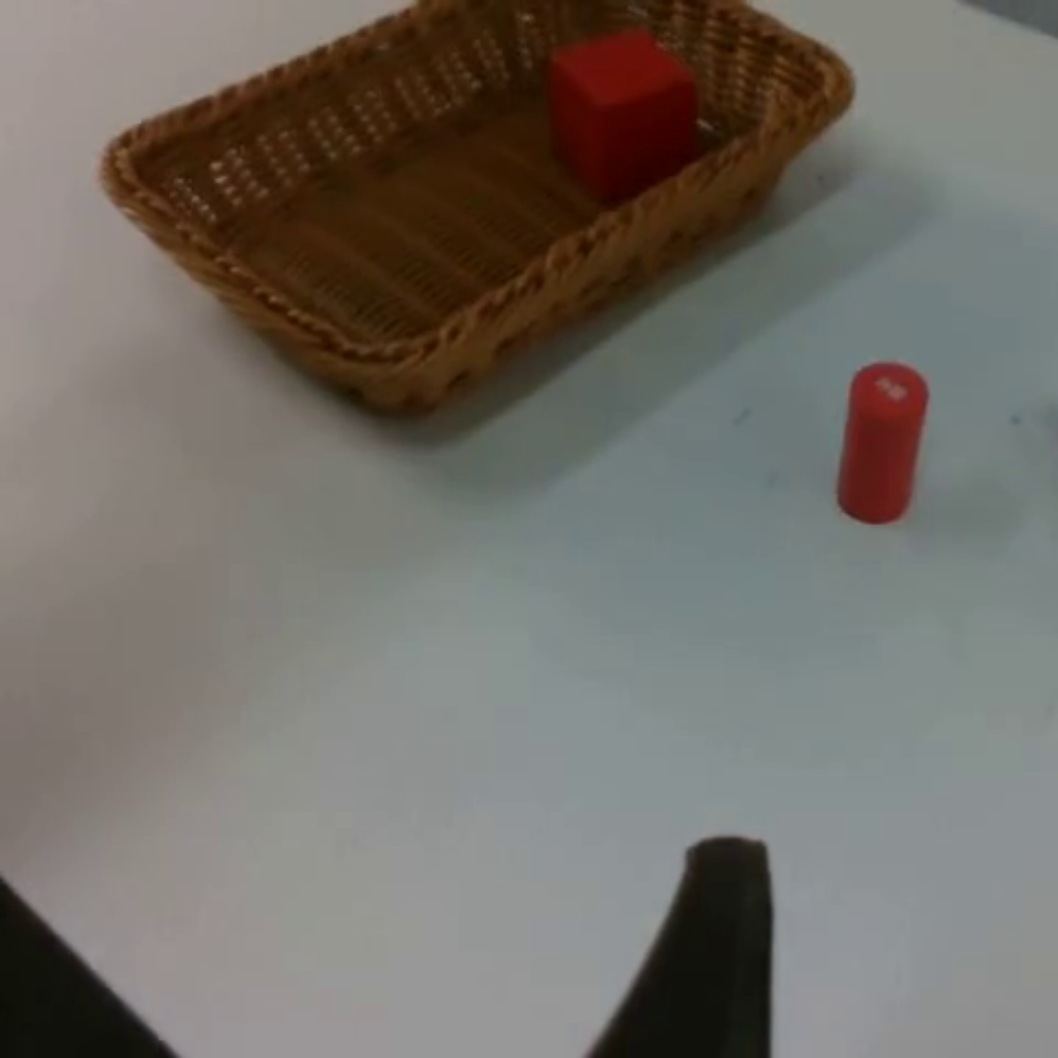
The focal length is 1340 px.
To grasp the cylinder, the gripper must open about 2.7 cm.
In this image, the depth of the whole basket is roughly 63.8 cm.
